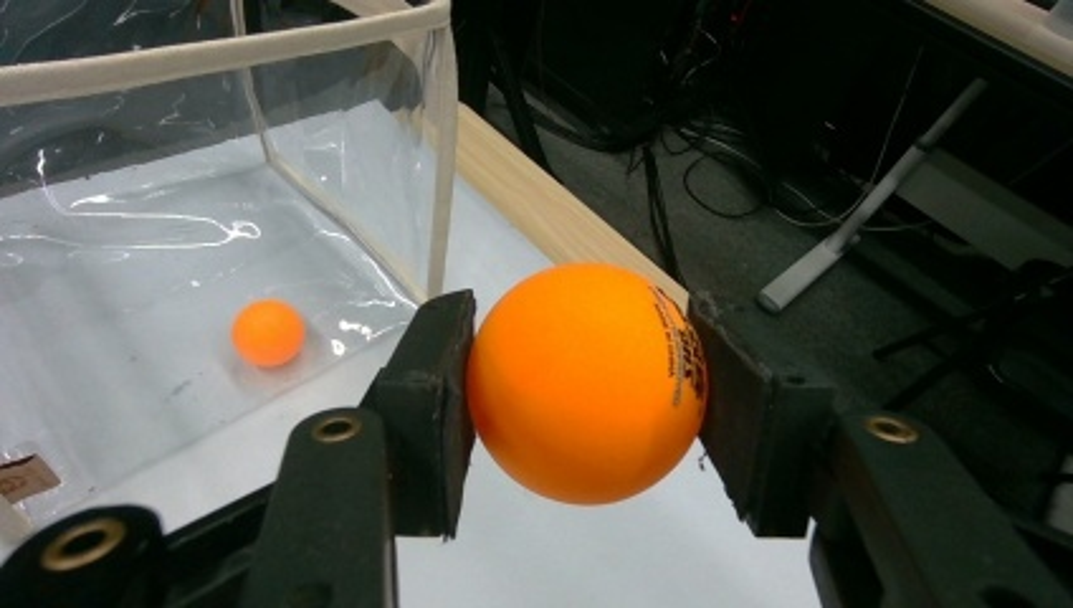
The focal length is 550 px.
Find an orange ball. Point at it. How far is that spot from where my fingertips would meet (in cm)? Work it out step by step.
Where the fingertips would meet: pixel (579, 335), depth: about 11.2 cm
Orange ball: pixel (269, 328), depth: about 31.8 cm
Forward = object depth - fingertip depth = 31.8 - 11.2 = 20.6 cm
Right of the fingertips: about -16.3 cm
Down from the fingertips: about 0.8 cm
Straight-line distance = sqrt(forward^2 + right^2 + down^2) = sqrt(20.6^2 + (-16.3)^2 + 0.8^2) = 26.3 cm
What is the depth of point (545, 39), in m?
1.508
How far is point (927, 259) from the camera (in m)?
1.641
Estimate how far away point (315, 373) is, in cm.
34.4
